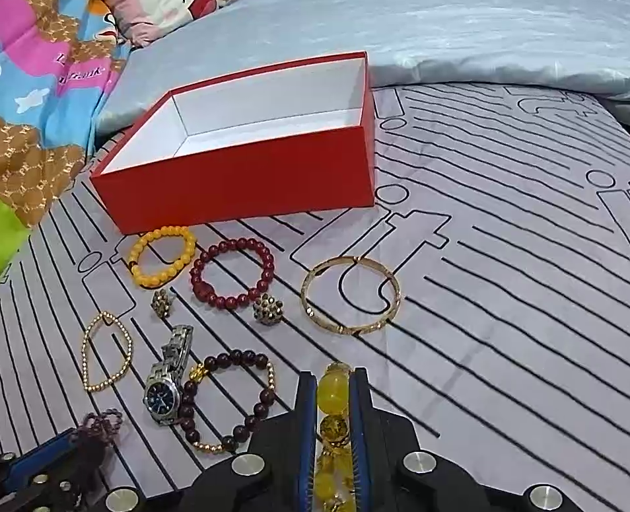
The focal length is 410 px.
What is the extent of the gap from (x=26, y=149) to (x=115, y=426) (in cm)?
47.7

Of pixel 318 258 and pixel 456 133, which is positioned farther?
pixel 456 133

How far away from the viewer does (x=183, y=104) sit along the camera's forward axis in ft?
1.432

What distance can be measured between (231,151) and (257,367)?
5.72 inches

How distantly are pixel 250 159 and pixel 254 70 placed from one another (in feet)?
0.614

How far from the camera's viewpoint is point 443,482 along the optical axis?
0.208 feet

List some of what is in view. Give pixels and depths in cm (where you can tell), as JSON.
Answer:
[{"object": "yellow bead bracelet", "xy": [335, 435]}, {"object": "light blue quilt", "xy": [497, 32], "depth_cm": 48.4}, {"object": "open red box", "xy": [243, 164], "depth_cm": 28.0}]

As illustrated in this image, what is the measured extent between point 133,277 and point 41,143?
1.275 ft

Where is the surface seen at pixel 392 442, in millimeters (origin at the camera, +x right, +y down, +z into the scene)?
(16, 40, 79)

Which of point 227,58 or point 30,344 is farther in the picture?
point 227,58

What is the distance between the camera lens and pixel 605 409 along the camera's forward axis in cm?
15.4

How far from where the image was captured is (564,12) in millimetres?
589

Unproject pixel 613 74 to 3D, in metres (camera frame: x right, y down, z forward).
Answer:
(0.356, -0.230, 0.363)

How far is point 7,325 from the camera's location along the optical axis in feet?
0.968

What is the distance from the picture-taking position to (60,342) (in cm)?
26.8

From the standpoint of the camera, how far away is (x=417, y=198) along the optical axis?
0.293m

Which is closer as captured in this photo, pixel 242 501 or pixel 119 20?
pixel 242 501

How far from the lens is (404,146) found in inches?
13.69
